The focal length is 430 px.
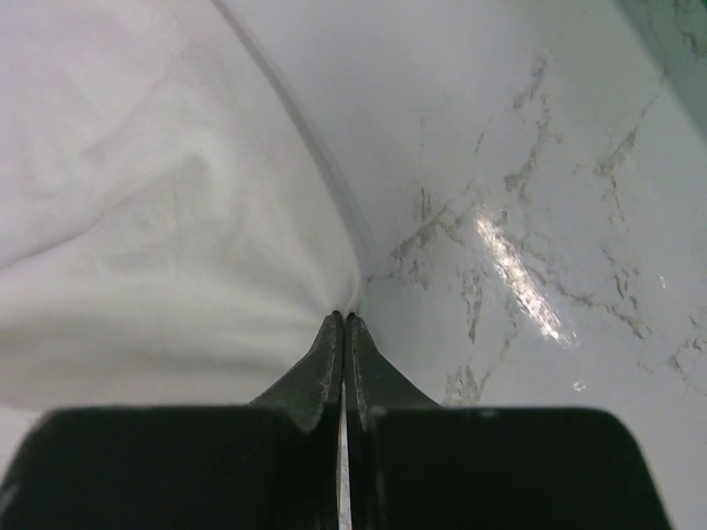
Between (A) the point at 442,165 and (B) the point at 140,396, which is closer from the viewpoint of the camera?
(A) the point at 442,165

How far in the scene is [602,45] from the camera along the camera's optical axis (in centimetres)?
12.7

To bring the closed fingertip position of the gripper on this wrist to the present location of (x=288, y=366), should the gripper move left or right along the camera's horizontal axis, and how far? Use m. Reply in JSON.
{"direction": "left", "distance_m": 0.021}

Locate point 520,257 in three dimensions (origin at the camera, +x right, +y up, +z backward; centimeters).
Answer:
(5.5, 0.3, -14.0)

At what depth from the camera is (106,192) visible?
0.514 feet

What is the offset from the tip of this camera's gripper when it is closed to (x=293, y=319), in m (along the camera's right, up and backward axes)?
(-0.019, 0.002, -0.005)

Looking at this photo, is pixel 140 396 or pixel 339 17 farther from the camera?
pixel 140 396

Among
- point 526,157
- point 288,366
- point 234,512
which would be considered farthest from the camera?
point 288,366

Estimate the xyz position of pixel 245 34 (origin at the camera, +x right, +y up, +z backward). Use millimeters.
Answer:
(-35, 78, -144)

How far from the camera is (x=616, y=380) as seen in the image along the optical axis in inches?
5.55

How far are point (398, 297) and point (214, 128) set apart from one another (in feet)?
0.280

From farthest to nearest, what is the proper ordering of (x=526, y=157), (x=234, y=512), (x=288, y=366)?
1. (x=288, y=366)
2. (x=526, y=157)
3. (x=234, y=512)

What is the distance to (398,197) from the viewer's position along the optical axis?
0.144 meters

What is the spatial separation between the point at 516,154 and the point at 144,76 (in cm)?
12.9

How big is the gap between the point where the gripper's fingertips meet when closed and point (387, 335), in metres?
0.015

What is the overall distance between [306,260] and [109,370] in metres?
0.093

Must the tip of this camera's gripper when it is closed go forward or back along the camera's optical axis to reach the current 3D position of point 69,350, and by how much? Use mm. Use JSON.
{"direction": "forward", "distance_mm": 20}

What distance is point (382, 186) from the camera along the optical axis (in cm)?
14.4

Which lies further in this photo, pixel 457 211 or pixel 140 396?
pixel 140 396

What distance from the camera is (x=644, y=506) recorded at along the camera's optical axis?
29 millimetres

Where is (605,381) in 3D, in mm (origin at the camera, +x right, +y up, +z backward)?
(84, -38, -141)

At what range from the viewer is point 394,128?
0.140m

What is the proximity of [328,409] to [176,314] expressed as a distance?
0.346 ft

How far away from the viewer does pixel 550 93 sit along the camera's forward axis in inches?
5.17

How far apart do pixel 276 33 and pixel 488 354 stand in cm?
12.9

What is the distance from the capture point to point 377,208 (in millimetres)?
145

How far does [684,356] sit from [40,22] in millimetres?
249
